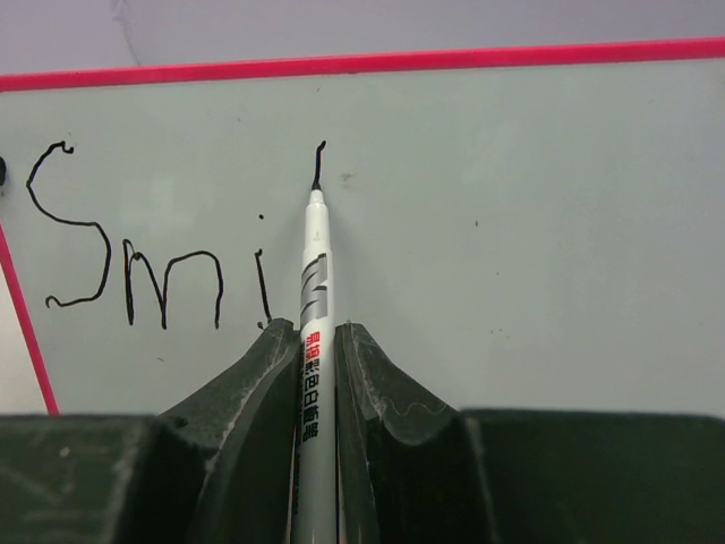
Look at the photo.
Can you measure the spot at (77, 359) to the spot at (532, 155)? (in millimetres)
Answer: 212 mm
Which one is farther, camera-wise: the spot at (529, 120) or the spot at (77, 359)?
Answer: The spot at (77, 359)
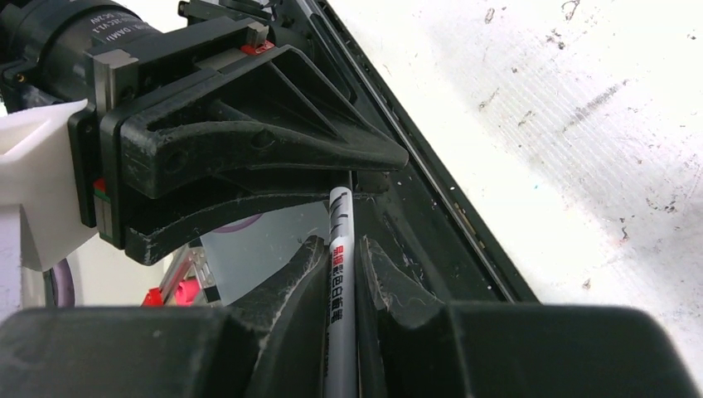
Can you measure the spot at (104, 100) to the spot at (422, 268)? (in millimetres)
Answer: 308 mm
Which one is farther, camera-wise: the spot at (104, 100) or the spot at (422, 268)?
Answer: The spot at (422, 268)
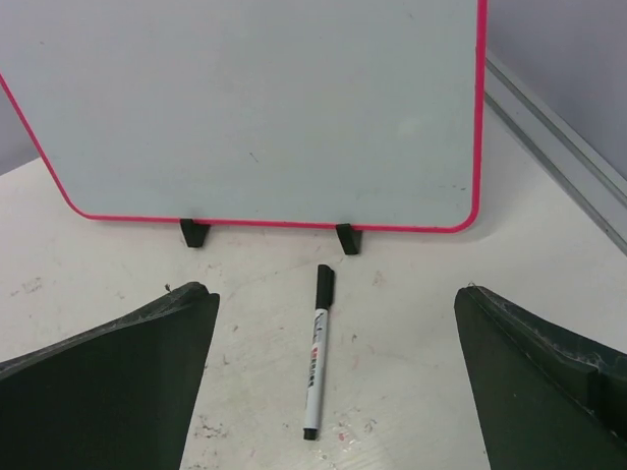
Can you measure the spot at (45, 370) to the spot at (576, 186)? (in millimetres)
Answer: 418 mm
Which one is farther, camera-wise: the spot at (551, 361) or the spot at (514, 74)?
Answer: The spot at (514, 74)
